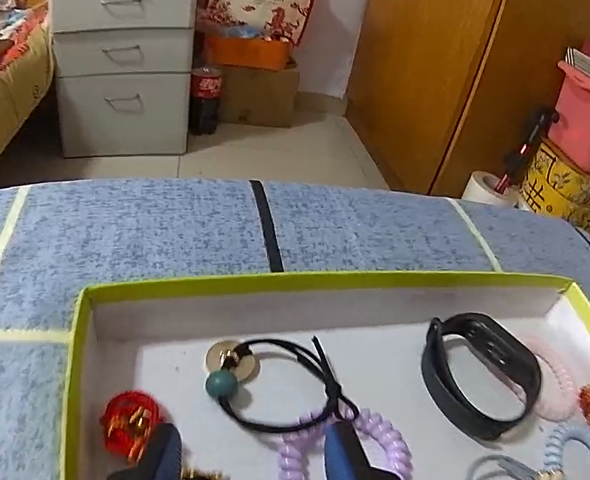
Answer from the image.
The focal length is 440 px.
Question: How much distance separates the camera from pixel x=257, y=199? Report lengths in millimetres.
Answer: About 277 mm from the camera.

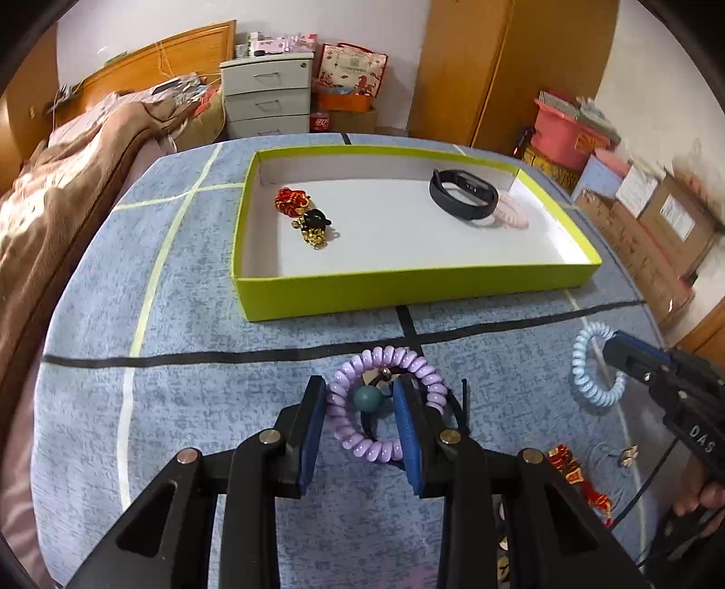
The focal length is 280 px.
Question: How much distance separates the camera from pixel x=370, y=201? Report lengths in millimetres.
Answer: About 212 mm from the camera.

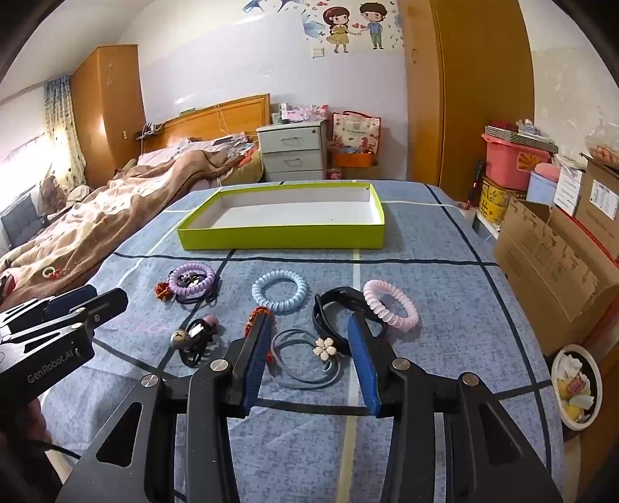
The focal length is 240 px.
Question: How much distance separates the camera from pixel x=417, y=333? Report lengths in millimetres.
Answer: About 174 mm from the camera.

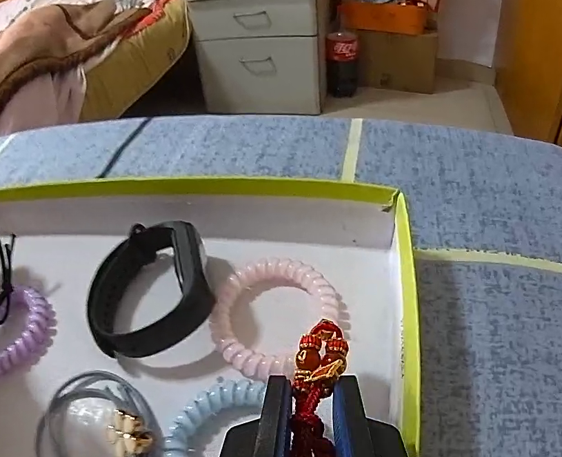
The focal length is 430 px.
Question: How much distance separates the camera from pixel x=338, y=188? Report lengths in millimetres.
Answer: About 177 mm from the camera.

